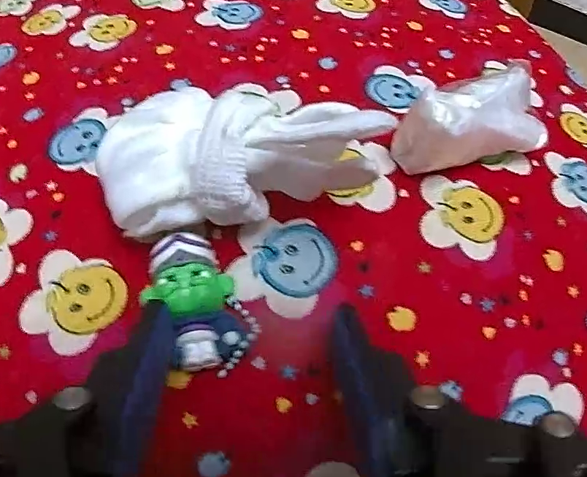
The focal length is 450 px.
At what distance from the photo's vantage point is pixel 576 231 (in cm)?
16.7

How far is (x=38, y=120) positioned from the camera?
176mm

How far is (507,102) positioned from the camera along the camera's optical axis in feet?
0.538

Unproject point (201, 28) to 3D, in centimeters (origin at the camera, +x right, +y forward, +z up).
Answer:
(-4.8, 21.9, 11.2)

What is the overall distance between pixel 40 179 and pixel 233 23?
0.135 metres

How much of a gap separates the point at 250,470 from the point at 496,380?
8.2 cm

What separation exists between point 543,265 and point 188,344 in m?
0.133

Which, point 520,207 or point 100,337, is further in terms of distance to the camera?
point 520,207

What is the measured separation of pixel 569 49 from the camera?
133.9 centimetres

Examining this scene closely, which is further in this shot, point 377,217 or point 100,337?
point 377,217

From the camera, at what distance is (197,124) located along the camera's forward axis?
0.126 metres

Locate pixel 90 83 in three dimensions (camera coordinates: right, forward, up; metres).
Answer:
(-0.097, 0.191, 0.073)

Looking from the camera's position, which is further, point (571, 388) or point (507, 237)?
point (507, 237)

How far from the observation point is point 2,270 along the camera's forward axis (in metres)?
0.136

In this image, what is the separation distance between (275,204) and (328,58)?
0.097 m

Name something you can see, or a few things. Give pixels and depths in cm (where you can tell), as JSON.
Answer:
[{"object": "small green-faced figurine keychain", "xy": [193, 299], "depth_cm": 12.2}, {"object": "bundled white cloth glove", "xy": [211, 160], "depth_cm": 12.2}, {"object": "crumpled clear plastic bag", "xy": [470, 123]}]

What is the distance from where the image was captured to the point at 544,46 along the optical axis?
250 millimetres

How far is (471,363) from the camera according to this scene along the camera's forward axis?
135 mm
